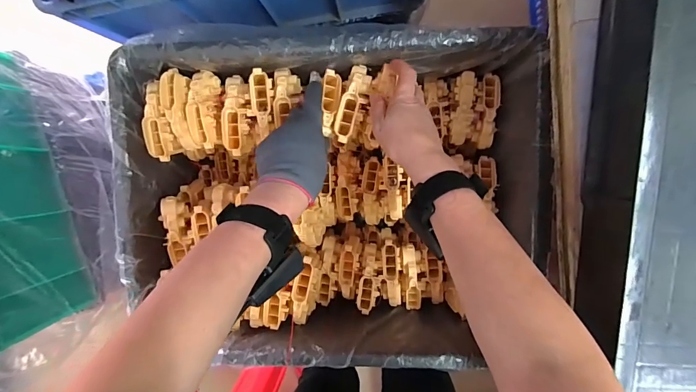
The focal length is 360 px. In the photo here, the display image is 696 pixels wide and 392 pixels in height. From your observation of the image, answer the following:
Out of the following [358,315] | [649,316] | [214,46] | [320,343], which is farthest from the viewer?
[358,315]

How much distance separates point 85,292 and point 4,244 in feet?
0.518

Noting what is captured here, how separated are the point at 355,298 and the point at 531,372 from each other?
33.5 centimetres

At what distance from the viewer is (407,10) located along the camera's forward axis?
2.080 ft

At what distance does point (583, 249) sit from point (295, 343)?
0.357 m

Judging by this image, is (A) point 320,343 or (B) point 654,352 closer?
(B) point 654,352

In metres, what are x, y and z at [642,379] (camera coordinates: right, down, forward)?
(0.304, 0.190, 0.372)

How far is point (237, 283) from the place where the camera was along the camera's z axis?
0.283m

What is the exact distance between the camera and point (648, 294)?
0.360 metres

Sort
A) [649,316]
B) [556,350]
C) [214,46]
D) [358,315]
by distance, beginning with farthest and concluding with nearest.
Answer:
[358,315] → [214,46] → [649,316] → [556,350]

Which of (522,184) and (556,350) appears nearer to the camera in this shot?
(556,350)

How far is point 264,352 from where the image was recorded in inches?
18.60

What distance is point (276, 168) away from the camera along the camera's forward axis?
1.200 ft

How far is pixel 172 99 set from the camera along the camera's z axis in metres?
0.458

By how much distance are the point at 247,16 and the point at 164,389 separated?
0.562 m

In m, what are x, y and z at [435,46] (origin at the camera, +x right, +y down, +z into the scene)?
(0.102, -0.175, 0.421)

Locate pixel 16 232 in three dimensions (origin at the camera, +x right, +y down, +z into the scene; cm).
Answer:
(-51.3, 5.6, 55.7)

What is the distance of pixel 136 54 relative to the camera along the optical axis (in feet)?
1.412

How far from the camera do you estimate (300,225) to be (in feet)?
1.598

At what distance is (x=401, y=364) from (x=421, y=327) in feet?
0.314

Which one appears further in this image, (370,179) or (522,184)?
(370,179)

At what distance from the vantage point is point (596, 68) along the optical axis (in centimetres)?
32.6

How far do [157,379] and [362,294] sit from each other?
1.193 ft
